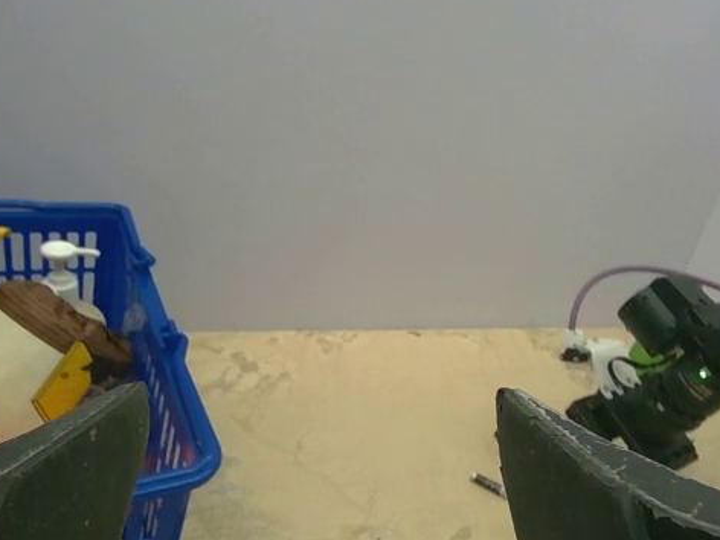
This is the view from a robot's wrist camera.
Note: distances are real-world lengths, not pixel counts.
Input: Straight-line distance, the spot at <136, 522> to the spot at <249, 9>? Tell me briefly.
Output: Just about 0.527 meters.
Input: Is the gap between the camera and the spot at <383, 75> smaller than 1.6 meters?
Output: Yes
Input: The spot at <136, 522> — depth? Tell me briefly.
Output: Looks like 0.311 meters.
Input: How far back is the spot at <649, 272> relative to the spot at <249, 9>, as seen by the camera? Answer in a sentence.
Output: The gap is 0.364 meters.
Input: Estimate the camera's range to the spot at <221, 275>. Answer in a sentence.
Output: Its depth is about 0.771 meters.
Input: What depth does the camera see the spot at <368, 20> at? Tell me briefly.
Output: About 0.683 meters.
